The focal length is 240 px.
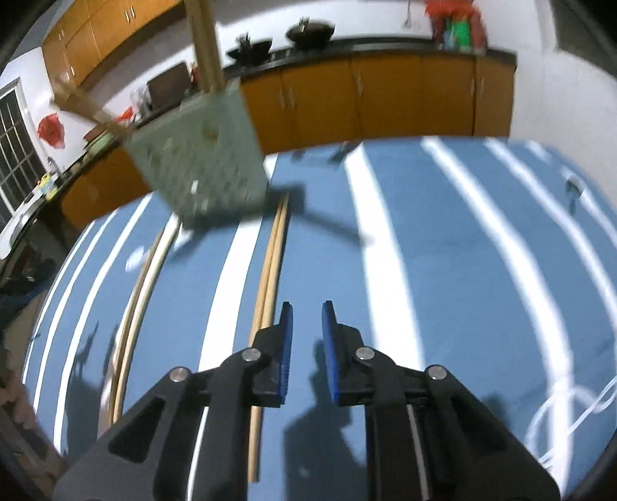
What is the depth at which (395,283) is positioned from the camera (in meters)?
0.17

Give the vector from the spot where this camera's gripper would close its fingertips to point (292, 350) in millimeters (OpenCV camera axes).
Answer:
(-11, 32, 26)

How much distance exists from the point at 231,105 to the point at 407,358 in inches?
9.61

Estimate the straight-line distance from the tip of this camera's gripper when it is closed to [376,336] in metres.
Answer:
0.05

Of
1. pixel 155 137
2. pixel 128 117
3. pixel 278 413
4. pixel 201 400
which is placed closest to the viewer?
pixel 201 400

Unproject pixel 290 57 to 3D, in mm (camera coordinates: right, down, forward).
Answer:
(-91, -1054, 968)

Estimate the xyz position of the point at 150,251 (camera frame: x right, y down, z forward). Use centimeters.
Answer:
(-21.5, 0.0, 27.4)

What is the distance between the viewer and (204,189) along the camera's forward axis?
0.23 m

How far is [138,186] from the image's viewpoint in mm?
1520

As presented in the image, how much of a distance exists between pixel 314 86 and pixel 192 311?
4.294ft

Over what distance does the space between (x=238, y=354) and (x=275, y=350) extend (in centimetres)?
1.4

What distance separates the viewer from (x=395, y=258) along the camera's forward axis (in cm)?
18.8

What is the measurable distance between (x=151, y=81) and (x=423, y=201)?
2.27 metres

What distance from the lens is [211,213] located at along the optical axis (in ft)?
0.86

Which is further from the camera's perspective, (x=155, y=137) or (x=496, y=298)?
(x=155, y=137)

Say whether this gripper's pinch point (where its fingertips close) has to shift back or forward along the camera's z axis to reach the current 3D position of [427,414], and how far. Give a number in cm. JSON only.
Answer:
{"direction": "back", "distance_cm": 7.4}

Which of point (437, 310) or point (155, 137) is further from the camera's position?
point (155, 137)

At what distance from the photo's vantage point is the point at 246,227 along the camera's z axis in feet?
0.84

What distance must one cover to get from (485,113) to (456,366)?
172.1 cm

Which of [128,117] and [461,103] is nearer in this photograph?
[461,103]

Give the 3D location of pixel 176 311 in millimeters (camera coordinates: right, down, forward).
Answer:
(-126, 58, 199)

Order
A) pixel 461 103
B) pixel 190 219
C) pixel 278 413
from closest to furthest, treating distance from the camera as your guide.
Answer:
pixel 278 413 → pixel 190 219 → pixel 461 103

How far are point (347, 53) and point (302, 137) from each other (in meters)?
0.59

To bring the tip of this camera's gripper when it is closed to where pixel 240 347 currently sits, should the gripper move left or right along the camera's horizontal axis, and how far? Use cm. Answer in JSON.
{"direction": "left", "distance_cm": 5.1}

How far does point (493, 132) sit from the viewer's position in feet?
3.65

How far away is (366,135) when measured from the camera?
50.96 inches

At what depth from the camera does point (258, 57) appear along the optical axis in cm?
108.1
